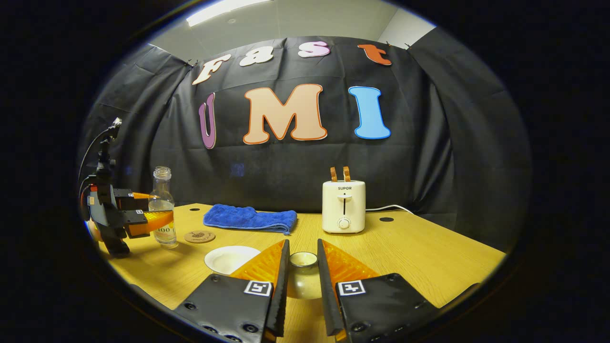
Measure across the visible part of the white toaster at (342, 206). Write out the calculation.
Actual size ≈ 12.6 cm
Edge pixels: (322, 206), (365, 206)
Size in pixels = 365 - 322 = 43 px
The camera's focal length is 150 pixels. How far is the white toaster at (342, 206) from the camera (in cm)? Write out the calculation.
Depth = focal length × actual size / size in pixels = 150 × 12.6 / 43 = 44.0 cm
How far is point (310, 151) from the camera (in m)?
0.654
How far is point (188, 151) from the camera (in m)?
0.679
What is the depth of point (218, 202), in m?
0.728
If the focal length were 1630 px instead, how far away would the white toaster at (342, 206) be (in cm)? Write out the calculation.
Depth = focal length × actual size / size in pixels = 1630 × 12.6 / 43 = 477.6 cm
